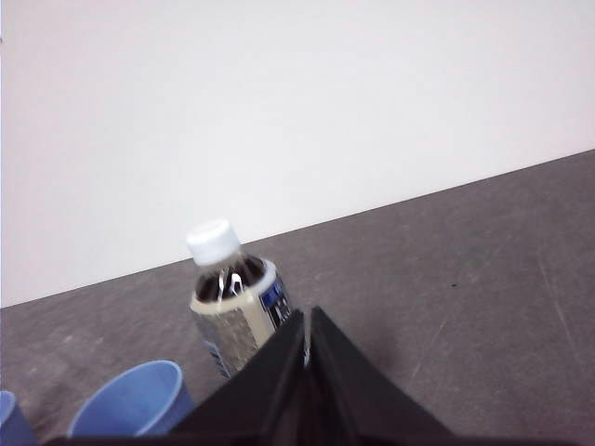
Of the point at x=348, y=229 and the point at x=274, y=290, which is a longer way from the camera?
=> the point at x=348, y=229
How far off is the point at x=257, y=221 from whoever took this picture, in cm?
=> approx. 78.6 centimeters
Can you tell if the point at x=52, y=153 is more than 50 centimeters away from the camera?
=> yes
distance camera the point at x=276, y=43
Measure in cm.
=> approx. 65.3 centimeters
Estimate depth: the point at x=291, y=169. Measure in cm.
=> approx. 73.7 centimeters
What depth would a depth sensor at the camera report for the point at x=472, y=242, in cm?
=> approx. 54.9 centimeters
